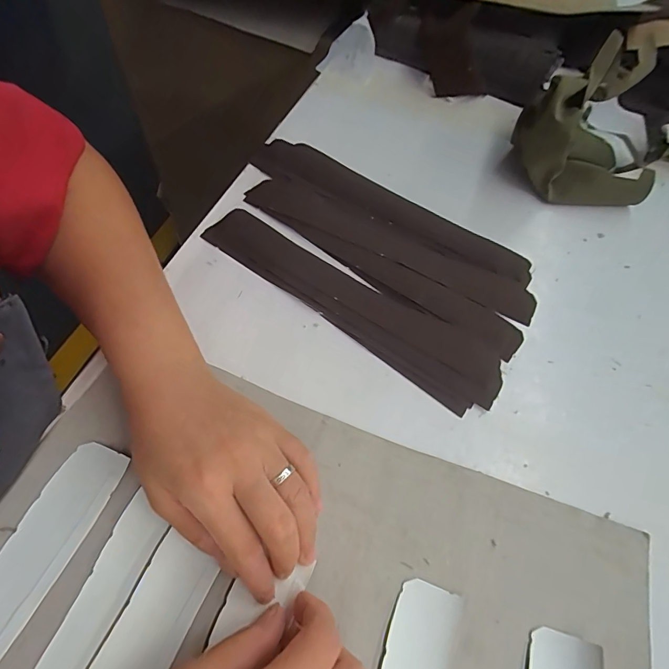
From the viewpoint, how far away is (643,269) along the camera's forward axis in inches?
14.80

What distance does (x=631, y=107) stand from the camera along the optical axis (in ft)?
1.688

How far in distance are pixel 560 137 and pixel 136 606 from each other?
47.0 centimetres

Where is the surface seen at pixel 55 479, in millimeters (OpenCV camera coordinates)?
(-165, 86, 249)

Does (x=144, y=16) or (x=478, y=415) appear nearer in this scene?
(x=478, y=415)

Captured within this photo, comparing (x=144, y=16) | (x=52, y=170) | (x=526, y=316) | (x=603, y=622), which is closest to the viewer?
(x=603, y=622)

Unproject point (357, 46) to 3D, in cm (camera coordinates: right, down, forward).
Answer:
(2.9, -36.0, 52.6)

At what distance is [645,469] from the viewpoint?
27.9 centimetres

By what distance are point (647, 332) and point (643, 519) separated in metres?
0.157

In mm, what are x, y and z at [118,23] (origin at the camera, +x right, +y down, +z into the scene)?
(-407, -586, 792)

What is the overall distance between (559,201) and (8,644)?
1.721 feet

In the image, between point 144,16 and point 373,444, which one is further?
point 144,16

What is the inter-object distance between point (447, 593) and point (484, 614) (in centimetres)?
2.2

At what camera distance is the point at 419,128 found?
0.534 meters

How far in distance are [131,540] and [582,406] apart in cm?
30.7

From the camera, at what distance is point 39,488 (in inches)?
9.66

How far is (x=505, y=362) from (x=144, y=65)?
2.960ft

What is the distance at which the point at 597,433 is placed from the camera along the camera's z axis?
0.963 ft

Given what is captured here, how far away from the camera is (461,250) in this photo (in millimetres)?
376

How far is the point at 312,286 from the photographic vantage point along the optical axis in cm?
33.7

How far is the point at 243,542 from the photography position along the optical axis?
20.7 centimetres

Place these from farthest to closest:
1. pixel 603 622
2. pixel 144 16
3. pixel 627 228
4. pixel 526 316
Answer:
pixel 144 16, pixel 627 228, pixel 526 316, pixel 603 622

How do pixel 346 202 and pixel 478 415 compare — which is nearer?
pixel 478 415
